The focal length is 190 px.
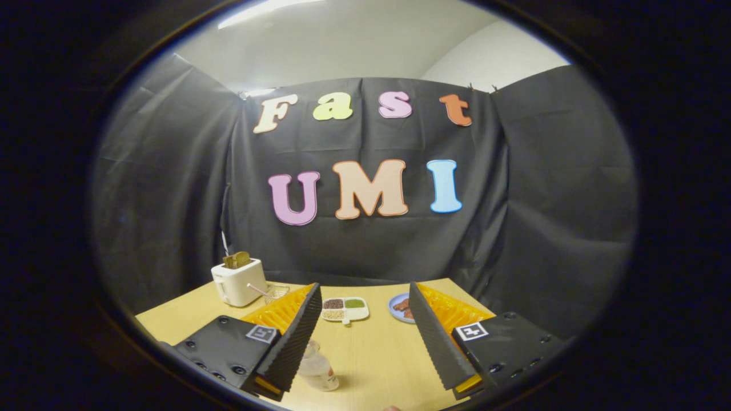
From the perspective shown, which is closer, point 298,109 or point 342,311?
point 342,311

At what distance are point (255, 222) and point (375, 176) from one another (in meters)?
0.736

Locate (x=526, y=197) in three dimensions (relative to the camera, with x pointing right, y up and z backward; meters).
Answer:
(0.779, 0.089, -0.691)

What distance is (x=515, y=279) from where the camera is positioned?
67.4 centimetres

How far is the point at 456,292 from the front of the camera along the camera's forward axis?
0.614 m

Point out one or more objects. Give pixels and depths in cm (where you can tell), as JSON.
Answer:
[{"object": "wooden table", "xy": [371, 354]}, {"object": "small wire basket", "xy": [276, 293]}, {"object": "clear bottle", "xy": [317, 368]}, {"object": "white toaster", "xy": [239, 281], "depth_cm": 46.5}, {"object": "blue plate", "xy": [401, 307], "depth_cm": 52.8}]

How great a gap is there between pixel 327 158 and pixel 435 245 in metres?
0.738

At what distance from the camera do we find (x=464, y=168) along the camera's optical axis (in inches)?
34.37

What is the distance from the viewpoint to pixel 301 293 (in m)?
0.123

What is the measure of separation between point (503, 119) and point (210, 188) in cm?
188.3

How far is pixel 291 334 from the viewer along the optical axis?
6.9 cm

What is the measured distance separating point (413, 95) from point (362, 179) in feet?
2.334

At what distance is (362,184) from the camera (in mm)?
897

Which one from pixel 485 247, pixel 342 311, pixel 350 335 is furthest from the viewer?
pixel 485 247

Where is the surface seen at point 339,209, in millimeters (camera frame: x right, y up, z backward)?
(-149, 16, -899)

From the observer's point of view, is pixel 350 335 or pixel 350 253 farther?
pixel 350 253

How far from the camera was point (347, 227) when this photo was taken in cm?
89.4

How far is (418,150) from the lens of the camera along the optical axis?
2.935 feet
